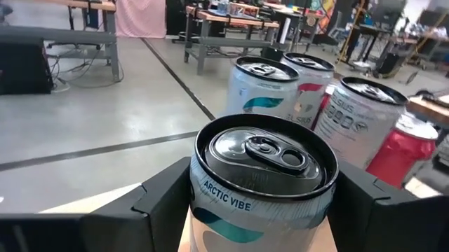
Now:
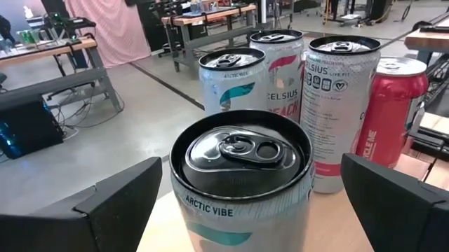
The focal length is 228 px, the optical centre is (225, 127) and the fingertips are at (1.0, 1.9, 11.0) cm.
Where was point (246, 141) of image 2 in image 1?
[272, 145]
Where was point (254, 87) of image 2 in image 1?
[281, 103]
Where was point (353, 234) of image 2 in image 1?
out of view
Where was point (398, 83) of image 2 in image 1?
[407, 142]
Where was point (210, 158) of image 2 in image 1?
[235, 152]
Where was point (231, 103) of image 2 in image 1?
[252, 111]
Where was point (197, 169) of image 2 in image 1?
[220, 158]
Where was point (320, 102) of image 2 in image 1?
[333, 136]
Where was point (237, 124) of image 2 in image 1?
[264, 128]
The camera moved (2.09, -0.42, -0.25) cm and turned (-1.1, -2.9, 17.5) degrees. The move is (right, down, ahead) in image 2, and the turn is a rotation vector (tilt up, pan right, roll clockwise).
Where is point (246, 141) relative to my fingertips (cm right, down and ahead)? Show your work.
Same point in image 1: (272, 145)
Lens distortion: small
Without the rotation = (272, 145) rotated by (1.1, 2.9, -17.5) degrees = (287, 124)
Disparity in x = 287 - 246 = 41 px
Pixels from centre = 287 - 225 = 62 px
Depth = (focal length * move right - pixels from centre * move ahead) / disparity = (228 * 2.09 - 62 * (-0.25)) / 41 = (476.52 - (-15.5)) / 41 = 492.02 / 41 = 12.0 cm
Right of the camera = (x - centre x) * depth / focal length = (246 - 225) * 12.0 / 228 = 1.1 cm
Down from the camera = (y - centre y) * depth / focal length = (141 - 127) * 12.0 / 228 = 0.7 cm
From the fingertips = (right, down, depth) - fingertips = (1.1, 0.7, 12.0) - (1.0, 1.9, 11.0) = (0.1, -1.2, 1.0) cm
Between the fingers? maybe
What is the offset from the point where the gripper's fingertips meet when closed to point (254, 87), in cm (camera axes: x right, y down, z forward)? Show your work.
Same point in image 1: (281, 103)
Lens distortion: small
Without the rotation = (281, 103) rotated by (1.1, 2.9, -17.5) degrees = (283, 81)
Disparity in x = 283 - 254 = 29 px
Pixels from centre = 283 - 225 = 58 px
Depth = (focal length * move right - pixels from centre * move ahead) / disparity = (228 * 2.09 - 58 * (-0.25)) / 29 = (476.52 - (-14.5)) / 29 = 491.02 / 29 = 16.9 cm
Right of the camera = (x - centre x) * depth / focal length = (254 - 225) * 16.9 / 228 = 2.1 cm
Down from the camera = (y - centre y) * depth / focal length = (87 - 127) * 16.9 / 228 = -3.0 cm
From the fingertips = (right, down, depth) - fingertips = (2.1, -3.0, 16.9) - (1.0, 1.9, 11.0) = (1.1, -4.9, 5.9) cm
Between the fingers? no
